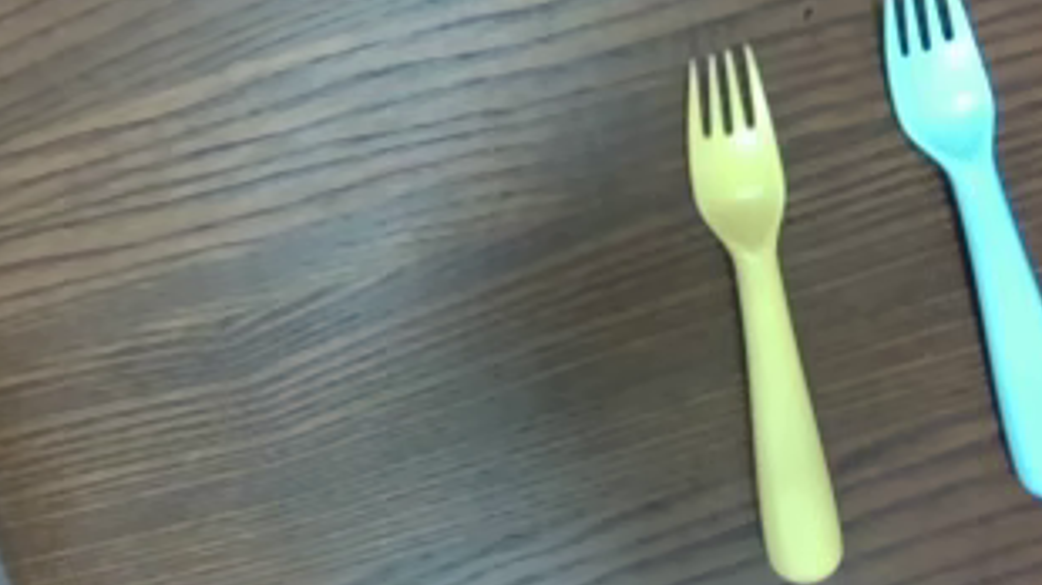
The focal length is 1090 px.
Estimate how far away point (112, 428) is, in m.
0.353
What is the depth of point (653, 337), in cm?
32.8
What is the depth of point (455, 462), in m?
0.341
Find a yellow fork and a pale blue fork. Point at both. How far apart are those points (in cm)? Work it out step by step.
Yellow fork: at (734, 152), depth ≈ 30.9 cm
Pale blue fork: at (936, 62), depth ≈ 29.8 cm
Gap in the image plane ≈ 5.8 cm
Depth gap = 30.9 − 29.8 = 1.1 cm
Straight-line distance = √(gap in the image plane² + depth gap²) = √(5.8² + 1.1²) = 5.9 cm
